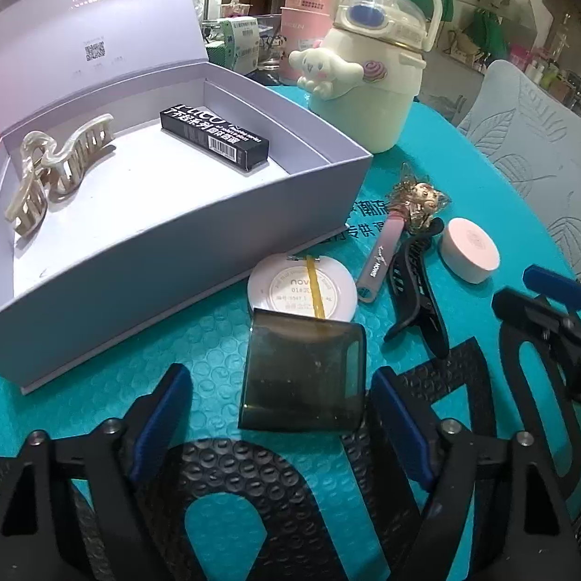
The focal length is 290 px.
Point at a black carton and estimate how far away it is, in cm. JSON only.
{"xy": [214, 134], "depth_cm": 18.9}
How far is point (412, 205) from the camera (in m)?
0.166
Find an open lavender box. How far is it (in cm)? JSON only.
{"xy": [168, 246], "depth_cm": 10.0}
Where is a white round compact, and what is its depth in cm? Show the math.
Position in the image: (302, 286)
Edges: (249, 278), (356, 291)
Apparent size = sqrt((356 - 249)^2 + (291 - 278)^2) = 108 px
True size ≈ 5.4 cm
Depth = focal length * true size / apparent size = 290 * 5.4 / 108 = 14.5 cm
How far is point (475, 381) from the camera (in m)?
0.133
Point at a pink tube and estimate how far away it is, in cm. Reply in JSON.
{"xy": [382, 256], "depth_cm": 15.5}
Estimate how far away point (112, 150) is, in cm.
20.1
